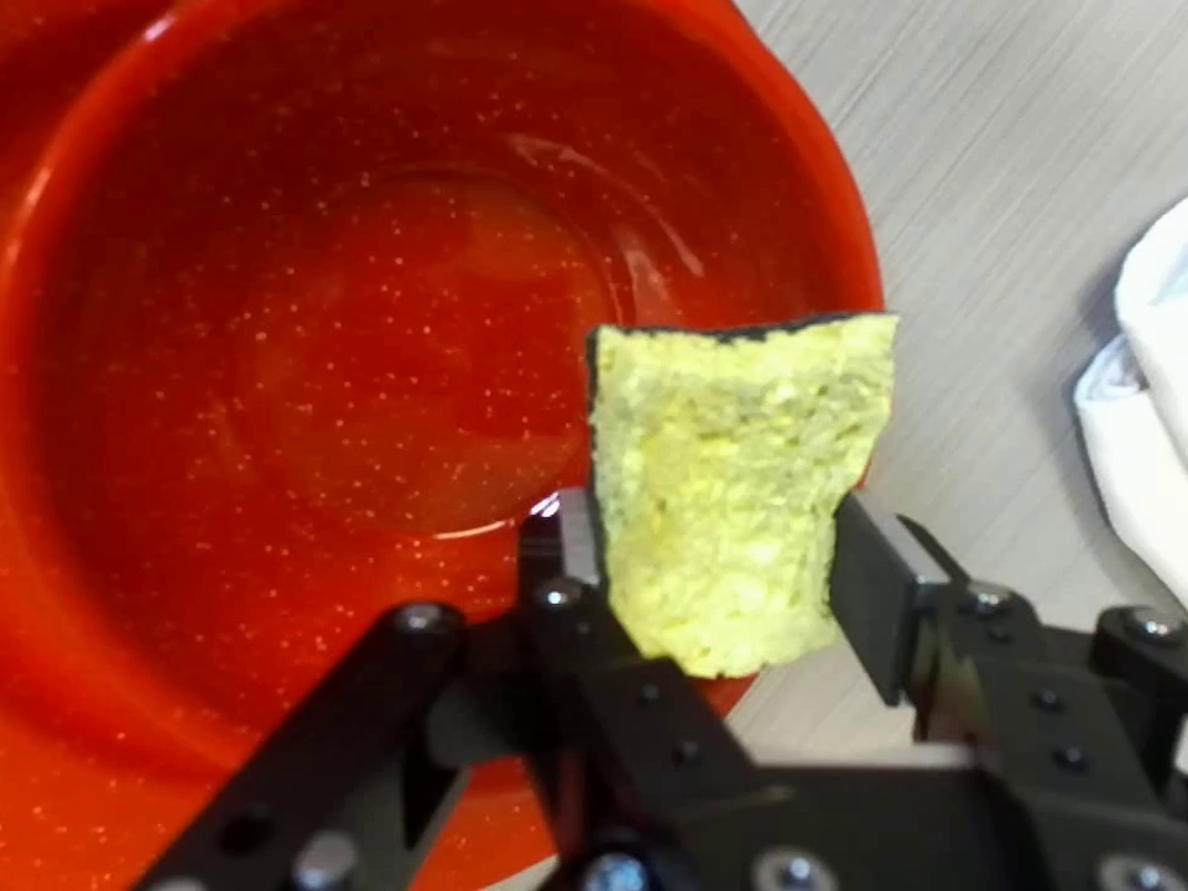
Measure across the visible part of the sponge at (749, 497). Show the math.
True size ≈ 4.4 cm
Endpoints: (596, 504), (846, 493)
Size in the image = √((846 - 596)² + (504 - 493)²) = 250 px
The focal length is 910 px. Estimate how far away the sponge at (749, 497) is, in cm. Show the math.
Depth = focal length × true size / size in the image = 910 × 4.4 / 250 = 16.0 cm
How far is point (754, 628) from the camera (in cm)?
16.1
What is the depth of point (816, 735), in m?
0.283
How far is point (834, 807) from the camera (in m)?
0.091
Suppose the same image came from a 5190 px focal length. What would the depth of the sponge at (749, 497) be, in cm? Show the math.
Depth = focal length × true size / size in the image = 5190 × 4.4 / 250 = 91.3 cm
